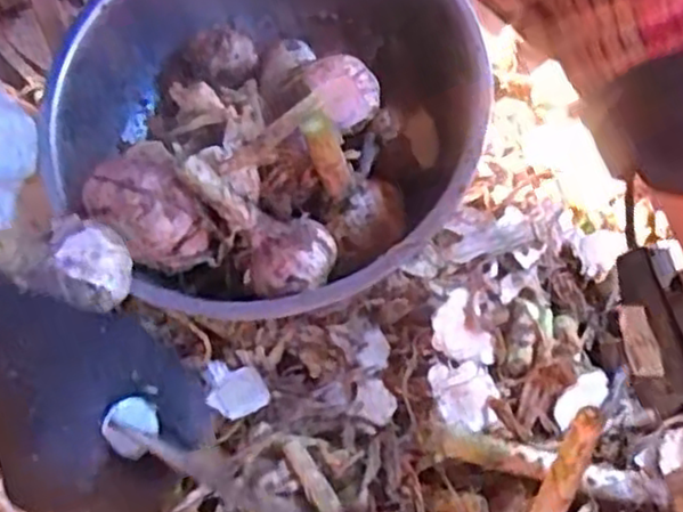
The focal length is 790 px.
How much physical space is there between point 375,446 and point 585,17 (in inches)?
9.16

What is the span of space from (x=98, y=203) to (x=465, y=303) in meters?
0.214

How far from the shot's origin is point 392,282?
0.485m

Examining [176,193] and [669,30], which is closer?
[669,30]

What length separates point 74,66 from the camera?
1.622ft

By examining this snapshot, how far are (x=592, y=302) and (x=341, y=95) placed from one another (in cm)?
20.3

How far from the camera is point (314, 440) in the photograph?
0.418 m

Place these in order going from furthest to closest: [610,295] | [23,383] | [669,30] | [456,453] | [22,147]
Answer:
1. [610,295]
2. [22,147]
3. [456,453]
4. [23,383]
5. [669,30]

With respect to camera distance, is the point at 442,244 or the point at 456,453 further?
the point at 442,244

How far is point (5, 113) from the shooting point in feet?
1.437

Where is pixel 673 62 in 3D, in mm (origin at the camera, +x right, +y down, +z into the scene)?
(120, -70, 282)

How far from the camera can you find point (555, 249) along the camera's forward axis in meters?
0.505

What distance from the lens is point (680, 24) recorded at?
277 millimetres

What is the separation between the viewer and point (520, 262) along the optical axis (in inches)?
19.28

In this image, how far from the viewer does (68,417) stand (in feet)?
0.991

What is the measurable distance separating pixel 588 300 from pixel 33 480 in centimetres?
33.5

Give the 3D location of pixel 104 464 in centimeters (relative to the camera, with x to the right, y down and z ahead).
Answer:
(-9.1, 8.0, 30.4)

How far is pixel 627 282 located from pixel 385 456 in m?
0.150

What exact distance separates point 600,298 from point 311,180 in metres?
0.197

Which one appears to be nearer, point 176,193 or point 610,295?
point 176,193

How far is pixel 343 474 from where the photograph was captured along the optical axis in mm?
405

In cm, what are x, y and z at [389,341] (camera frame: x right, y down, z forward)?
(2.9, 5.1, 47.1)

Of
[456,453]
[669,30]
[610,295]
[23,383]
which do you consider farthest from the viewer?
[610,295]
